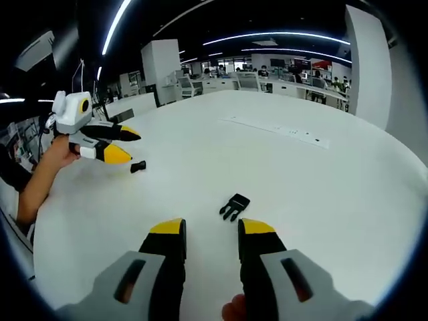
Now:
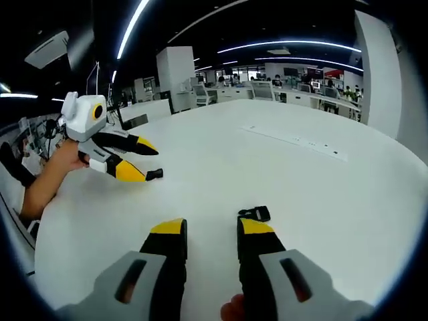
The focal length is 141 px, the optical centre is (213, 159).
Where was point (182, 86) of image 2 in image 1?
[167, 79]
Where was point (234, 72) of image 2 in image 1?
[220, 63]
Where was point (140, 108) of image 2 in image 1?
[125, 103]
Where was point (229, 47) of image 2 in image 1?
[214, 38]
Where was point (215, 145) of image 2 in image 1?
[199, 136]
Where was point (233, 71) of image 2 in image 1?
[219, 63]
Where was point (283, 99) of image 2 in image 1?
[269, 89]
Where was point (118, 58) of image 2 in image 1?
[103, 54]
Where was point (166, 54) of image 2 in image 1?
[151, 48]
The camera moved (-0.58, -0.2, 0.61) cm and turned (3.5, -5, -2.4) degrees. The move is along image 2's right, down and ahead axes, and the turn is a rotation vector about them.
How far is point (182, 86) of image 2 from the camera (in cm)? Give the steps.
Same point in image 1: (167, 79)
Lens distortion: too large to triangulate
Depth by eye ≈ 414.9 cm
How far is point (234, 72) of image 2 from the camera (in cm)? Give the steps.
Same point in image 1: (220, 63)
Lens distortion: too large to triangulate
Depth by eye ≈ 492.7 cm
